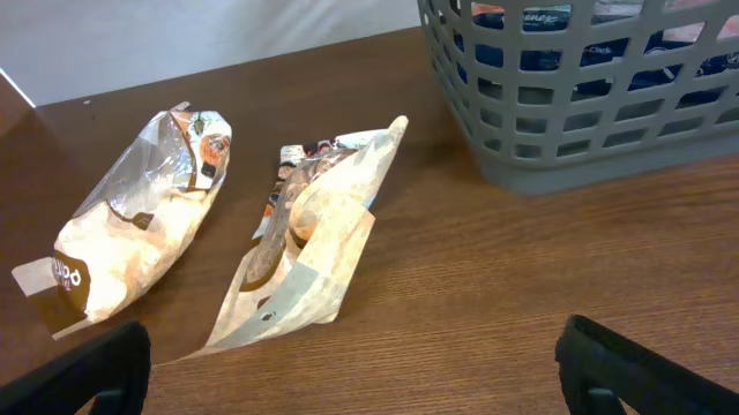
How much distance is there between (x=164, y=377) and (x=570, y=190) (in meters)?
0.290

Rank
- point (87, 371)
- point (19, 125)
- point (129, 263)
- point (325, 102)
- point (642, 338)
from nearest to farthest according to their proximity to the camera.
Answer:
point (87, 371) < point (642, 338) < point (129, 263) < point (325, 102) < point (19, 125)

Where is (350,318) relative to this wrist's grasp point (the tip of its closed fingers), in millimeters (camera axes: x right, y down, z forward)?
(-12, 39, 152)

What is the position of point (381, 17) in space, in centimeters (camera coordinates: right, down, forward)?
(1.6, -28.1, 54.9)

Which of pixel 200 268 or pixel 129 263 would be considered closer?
pixel 129 263

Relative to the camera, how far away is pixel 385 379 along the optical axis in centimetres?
21.6

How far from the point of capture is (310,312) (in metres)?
0.213

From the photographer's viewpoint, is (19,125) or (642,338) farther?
(19,125)

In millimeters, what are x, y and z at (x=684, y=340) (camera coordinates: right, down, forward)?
(170, 72, 201)

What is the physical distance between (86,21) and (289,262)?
55.8 cm

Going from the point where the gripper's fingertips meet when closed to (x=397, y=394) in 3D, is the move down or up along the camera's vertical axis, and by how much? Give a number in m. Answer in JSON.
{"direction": "down", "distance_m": 0.071}

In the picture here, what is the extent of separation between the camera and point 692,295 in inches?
8.50

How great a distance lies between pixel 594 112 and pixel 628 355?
192 mm

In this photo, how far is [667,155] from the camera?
27.1 cm

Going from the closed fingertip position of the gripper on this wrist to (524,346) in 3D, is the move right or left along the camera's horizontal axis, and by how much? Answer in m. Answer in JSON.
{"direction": "right", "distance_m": 0.090}

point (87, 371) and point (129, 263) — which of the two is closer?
point (87, 371)

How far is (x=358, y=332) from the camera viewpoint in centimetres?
24.0

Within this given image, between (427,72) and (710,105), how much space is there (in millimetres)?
286

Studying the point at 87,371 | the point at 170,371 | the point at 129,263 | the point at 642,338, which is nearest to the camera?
the point at 87,371

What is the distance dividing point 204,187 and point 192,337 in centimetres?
12.0

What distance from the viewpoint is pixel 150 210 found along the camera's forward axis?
1.011 ft

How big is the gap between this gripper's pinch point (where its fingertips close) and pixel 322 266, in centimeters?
11.0

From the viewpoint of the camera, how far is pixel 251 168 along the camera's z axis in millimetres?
385

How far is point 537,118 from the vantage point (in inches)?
8.80

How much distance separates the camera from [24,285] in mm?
304

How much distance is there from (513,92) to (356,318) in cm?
17.0

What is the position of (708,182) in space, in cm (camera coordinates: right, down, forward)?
(24.4, -1.9, 26.8)
